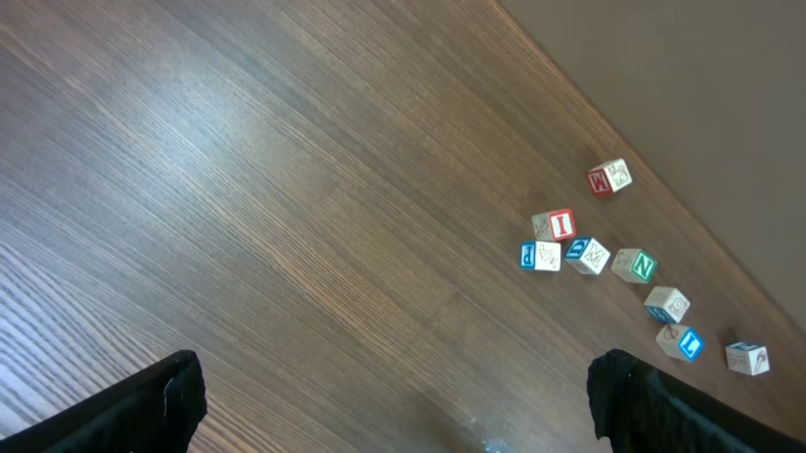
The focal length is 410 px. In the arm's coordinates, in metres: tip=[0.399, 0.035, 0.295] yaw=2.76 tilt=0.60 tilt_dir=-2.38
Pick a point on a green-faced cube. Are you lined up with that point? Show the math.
Green-faced cube: at (634, 266)
Where the gripper would land if lowered straight down: (316, 288)
Gap right in the image ~ 0.349 m
Gap up in the image ~ 0.022 m
Image right, in the arm's axes = (cos(yaw), sin(yaw)) = (cos(2.76), sin(2.76)) = (-0.928, 0.372)
Image up, in the arm's axes = (-sin(yaw), cos(yaw)) = (-0.372, -0.928)
Move = gap right * image right + gap up * image up = 0.349 * (-0.928, 0.372) + 0.022 * (-0.372, -0.928) = (-0.332, 0.109) m
New position = tip + move = (0.399, 0.035) + (-0.332, 0.109) = (0.067, 0.144) m
Distance to move = sqrt((-0.332)**2 + 0.109**2) = 0.349 m
Lined up (within 0.02 m)? 0.349 >= 0.02, so no
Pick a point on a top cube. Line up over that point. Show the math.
Top cube: at (608, 176)
Where the gripper would land if lowered straight down: (316, 288)
Gap right in the image ~ 0.317 m
Gap up in the image ~ 0.123 m
Image right, in the arm's axes = (cos(yaw), sin(yaw)) = (cos(2.76), sin(2.76)) = (-0.928, 0.372)
Image up, in the arm's axes = (-sin(yaw), cos(yaw)) = (-0.372, -0.928)
Move = gap right * image right + gap up * image up = 0.317 * (-0.928, 0.372) + 0.123 * (-0.372, -0.928) = (-0.340, 0.004) m
New position = tip + move = (0.399, 0.035) + (-0.340, 0.004) = (0.059, 0.039) m
Distance to move = sqrt((-0.340)**2 + 0.004**2) = 0.340 m
Lined up before moving (within 0.02 m)? 0.340 >= 0.02, so no
